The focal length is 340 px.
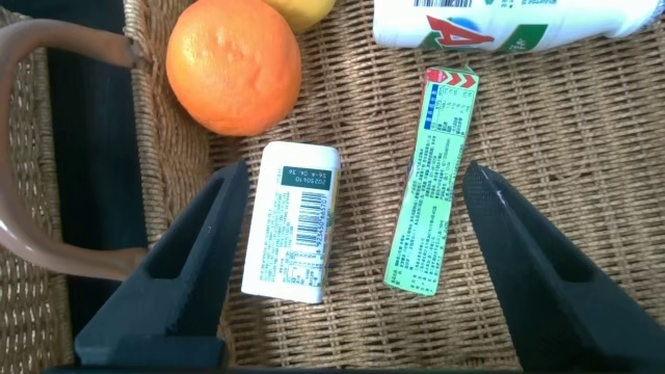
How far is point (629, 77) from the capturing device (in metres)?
0.20

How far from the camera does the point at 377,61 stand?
0.726 feet

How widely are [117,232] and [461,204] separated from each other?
23.0cm

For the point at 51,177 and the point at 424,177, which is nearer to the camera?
the point at 424,177

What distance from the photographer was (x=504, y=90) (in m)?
0.21

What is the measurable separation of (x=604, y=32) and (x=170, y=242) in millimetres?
237

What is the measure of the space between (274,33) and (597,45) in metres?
0.20

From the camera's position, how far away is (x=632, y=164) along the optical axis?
0.651 feet

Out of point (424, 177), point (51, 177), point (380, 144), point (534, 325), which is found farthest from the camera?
point (51, 177)

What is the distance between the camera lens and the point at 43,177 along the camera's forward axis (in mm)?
234

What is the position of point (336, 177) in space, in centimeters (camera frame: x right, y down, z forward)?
(0.3, -0.7, 17.2)

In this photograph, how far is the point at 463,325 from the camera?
0.20m

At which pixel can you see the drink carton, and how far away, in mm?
[293, 220], 170 mm

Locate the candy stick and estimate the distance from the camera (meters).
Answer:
[430,179], 0.188 meters

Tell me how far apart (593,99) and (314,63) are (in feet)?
0.58

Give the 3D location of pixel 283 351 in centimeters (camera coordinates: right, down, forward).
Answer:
(-2.9, 9.9, 20.7)

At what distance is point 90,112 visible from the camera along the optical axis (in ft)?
0.80

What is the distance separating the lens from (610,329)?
0.220 ft

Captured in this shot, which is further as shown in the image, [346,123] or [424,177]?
[346,123]
